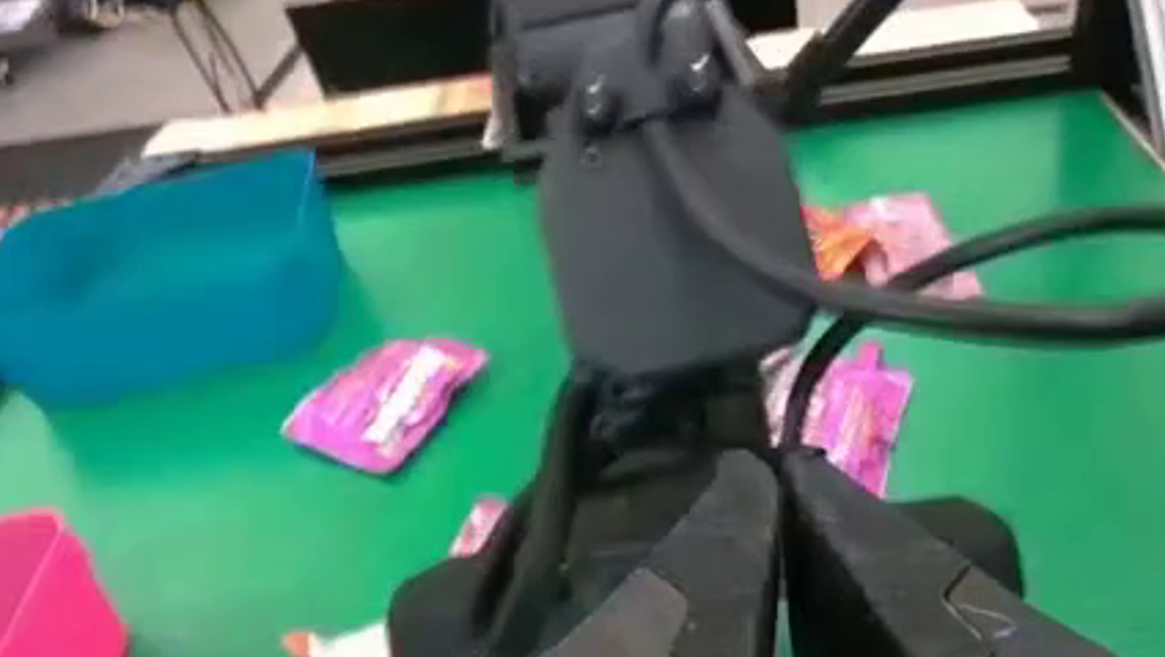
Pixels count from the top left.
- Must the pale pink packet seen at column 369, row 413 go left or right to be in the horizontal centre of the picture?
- right
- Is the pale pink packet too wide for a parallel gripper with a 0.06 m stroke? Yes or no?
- yes
